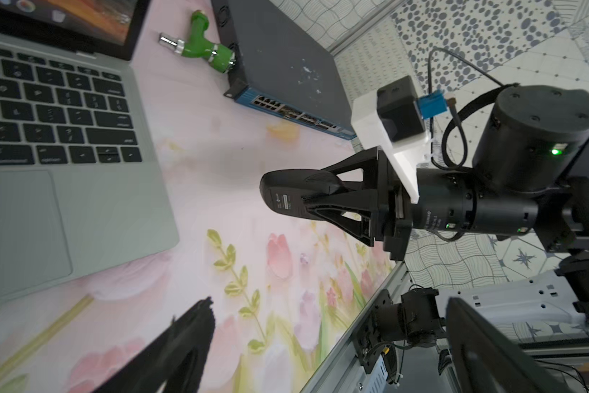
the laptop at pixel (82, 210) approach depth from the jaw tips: 11.5 cm
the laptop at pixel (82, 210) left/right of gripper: left
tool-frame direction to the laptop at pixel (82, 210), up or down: down
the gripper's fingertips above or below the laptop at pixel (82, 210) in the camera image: below
